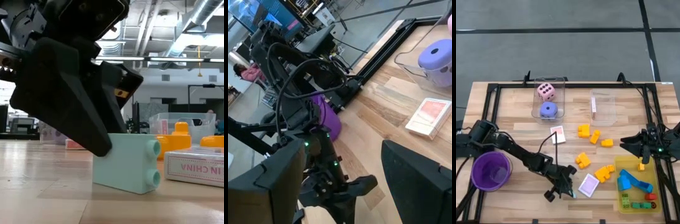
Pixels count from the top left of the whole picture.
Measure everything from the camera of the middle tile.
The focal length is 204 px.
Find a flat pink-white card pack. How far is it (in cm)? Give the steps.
Pixel: (429, 116)
Edge pixels: (418, 107), (443, 124)
Size in pixels = √((443 − 418)² + (124 − 107)²) = 30 px
Actual size ≈ 6.9 cm
Distance from the camera = focal length × actual size / size in pixels = 204 × 6.9 / 30 = 46.9 cm
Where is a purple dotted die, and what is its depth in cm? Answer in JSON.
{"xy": [444, 61], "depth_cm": 43.1}
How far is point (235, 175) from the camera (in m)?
3.65
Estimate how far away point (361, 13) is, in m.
4.46
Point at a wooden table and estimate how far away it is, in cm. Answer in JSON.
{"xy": [393, 118], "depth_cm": 54.8}
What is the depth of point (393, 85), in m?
0.64
